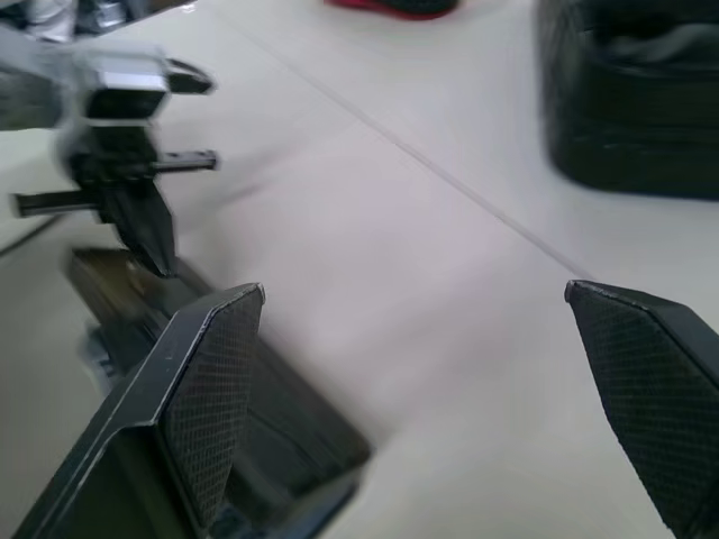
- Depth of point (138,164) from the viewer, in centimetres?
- 29.6 centimetres
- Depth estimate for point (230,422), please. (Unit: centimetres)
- 7.7 centimetres
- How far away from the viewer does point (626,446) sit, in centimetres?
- 7.9 centimetres
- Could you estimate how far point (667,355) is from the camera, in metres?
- 0.068 metres
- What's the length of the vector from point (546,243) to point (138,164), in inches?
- 11.5 inches
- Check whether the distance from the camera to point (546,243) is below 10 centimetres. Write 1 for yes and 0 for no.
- 0
